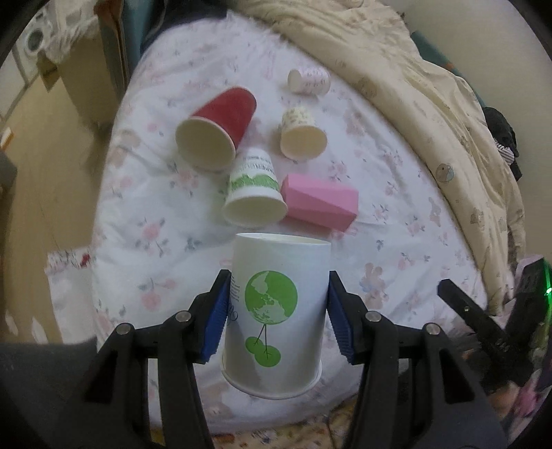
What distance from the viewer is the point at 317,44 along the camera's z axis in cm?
43.1

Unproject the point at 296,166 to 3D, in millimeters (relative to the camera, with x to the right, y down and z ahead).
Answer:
(30, -86, 324)

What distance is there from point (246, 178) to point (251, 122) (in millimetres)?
157

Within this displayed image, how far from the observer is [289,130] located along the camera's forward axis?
278mm

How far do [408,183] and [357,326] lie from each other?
42.4cm

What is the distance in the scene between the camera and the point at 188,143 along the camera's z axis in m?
0.244

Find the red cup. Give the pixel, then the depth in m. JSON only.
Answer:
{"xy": [217, 131], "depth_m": 0.219}

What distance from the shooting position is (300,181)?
0.259 m

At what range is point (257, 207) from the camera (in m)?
0.234

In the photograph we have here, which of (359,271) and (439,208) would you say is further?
(439,208)

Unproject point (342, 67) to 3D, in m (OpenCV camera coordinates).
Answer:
(0.169, -0.403, 0.429)

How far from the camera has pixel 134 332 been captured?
64mm

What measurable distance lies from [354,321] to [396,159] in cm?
43.9

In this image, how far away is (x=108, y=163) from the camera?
0.227 meters

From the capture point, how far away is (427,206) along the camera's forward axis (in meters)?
0.388

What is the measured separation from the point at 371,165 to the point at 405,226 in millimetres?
139

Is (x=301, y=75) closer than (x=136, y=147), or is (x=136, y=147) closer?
(x=136, y=147)

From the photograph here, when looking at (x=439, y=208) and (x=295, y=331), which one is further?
(x=439, y=208)
